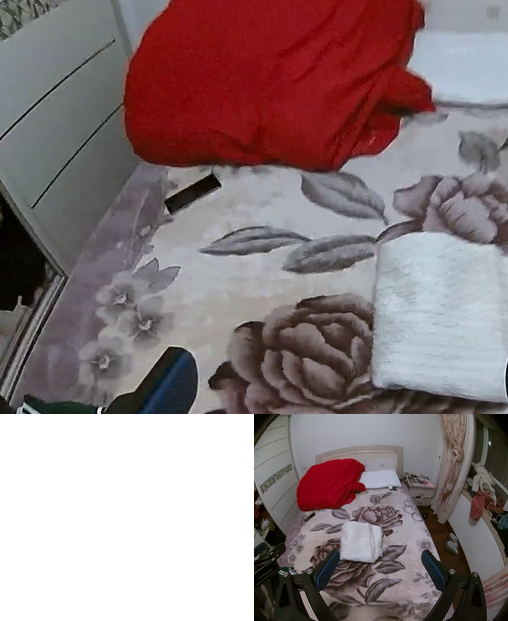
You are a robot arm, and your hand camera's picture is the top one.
What's the camera's distance to the bunched red quilt @ (272, 76)? Measure in centimeters. Answer: 101.6 centimetres
For this image, determine the depth of point (347, 388). Measure in centimeters. Answer: 57.8 centimetres
How far is the white pillow @ (492, 69) from where the picture was taken? Measure in centimeters. Answer: 109.3 centimetres
Give me the range from the camera to the white fluffy garment @ (449, 315). Measure in centimeters. Answer: 51.7 centimetres
How far does point (492, 347) lie from the point of view of this shot? Measure in centimeters. Answer: 47.8 centimetres
What's the camera depth reading for point (27, 27)? Measure in centimeters. Answer: 121.1 centimetres
